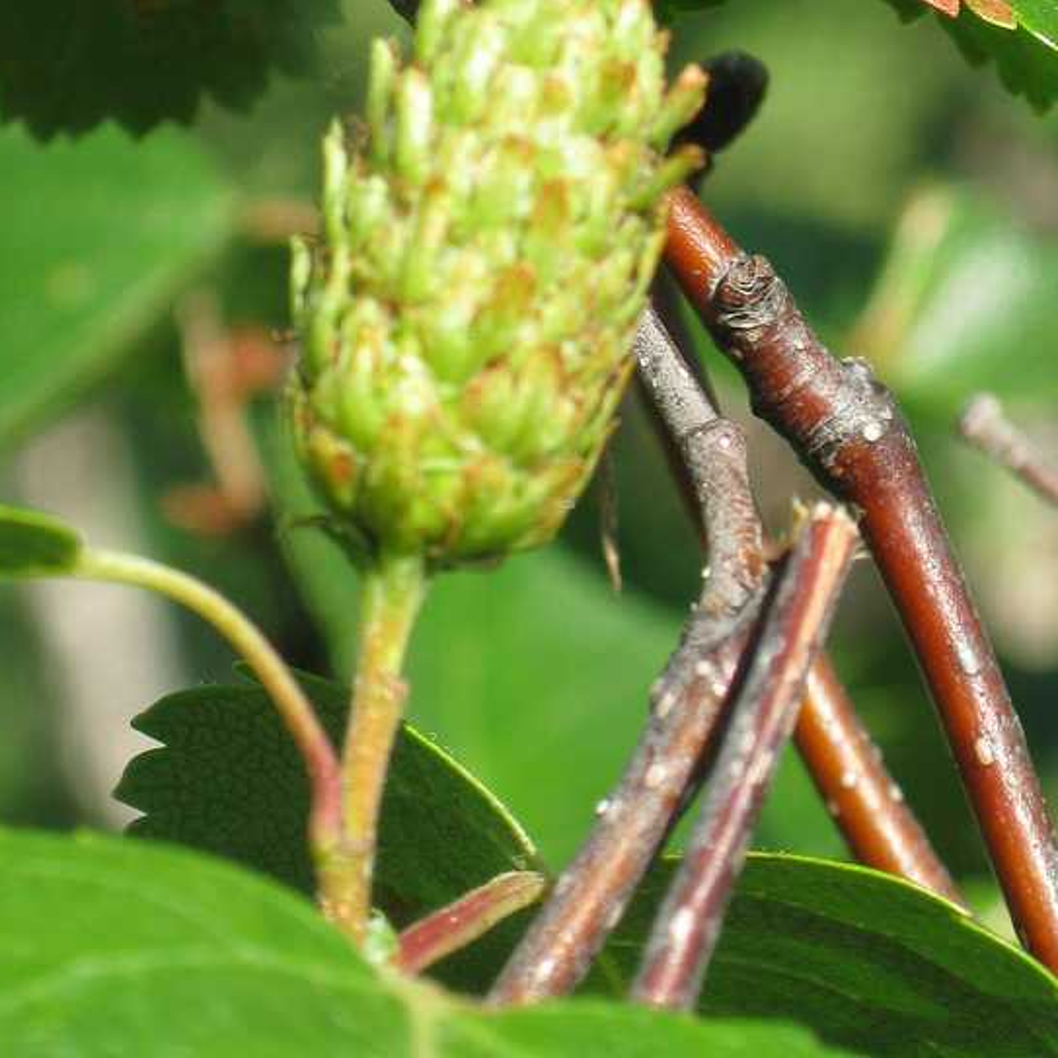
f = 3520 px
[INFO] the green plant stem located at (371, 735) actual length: 1.2 centimeters
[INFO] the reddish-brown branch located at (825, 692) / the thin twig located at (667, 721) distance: 2.8 centimeters
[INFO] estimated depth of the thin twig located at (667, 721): 11.5 centimeters
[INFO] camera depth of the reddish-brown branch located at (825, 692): 14.1 centimeters
